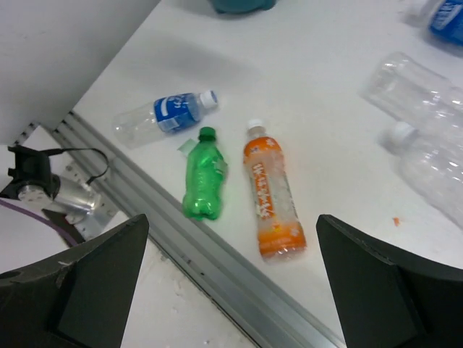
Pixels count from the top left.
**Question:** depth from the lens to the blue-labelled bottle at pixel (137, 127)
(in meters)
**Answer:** 0.595 m

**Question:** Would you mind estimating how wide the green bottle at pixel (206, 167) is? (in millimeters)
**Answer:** 62 mm

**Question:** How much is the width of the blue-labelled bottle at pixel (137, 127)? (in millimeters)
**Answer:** 66 mm

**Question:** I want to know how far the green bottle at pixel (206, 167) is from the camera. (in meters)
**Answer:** 0.453 m

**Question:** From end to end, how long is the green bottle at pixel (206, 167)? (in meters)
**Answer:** 0.159 m

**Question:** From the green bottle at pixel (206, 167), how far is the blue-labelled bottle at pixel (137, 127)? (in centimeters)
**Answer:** 23.1 cm

